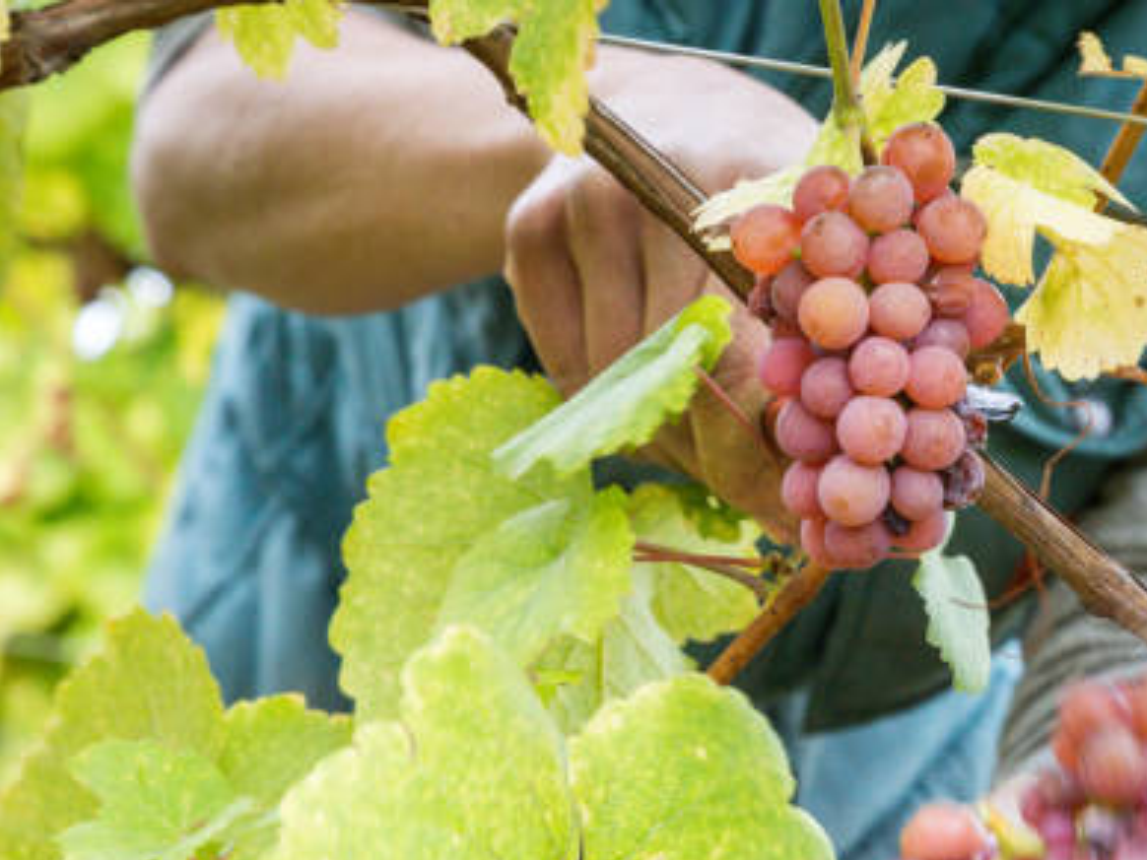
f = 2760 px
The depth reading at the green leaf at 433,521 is 973 mm.
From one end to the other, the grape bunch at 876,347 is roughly 123 mm.
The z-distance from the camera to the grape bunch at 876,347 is 776 mm.
